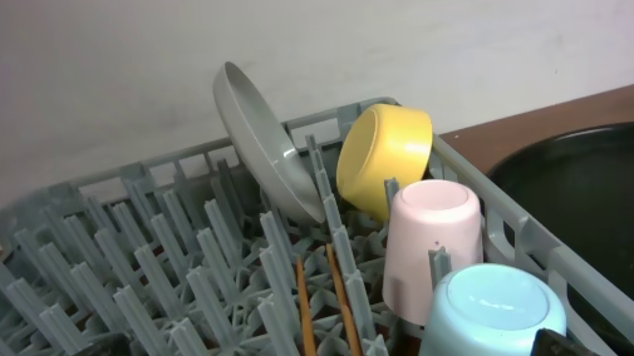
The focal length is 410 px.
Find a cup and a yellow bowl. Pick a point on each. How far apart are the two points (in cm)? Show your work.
Cup: pixel (494, 305), depth ≈ 18.1 cm
Yellow bowl: pixel (386, 152), depth ≈ 35.4 cm
Difference in the image plane ≈ 9.6 cm
Depth difference = 35.4 - 18.1 = 17.3 cm
Total distance = √(difference in the image plane² + depth difference²) = √(9.6² + 17.3²) = 19.8 cm
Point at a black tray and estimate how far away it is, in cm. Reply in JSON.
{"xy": [625, 184], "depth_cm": 40.6}
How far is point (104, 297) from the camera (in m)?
0.347
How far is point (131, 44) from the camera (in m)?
0.525
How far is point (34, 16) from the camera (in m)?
0.499
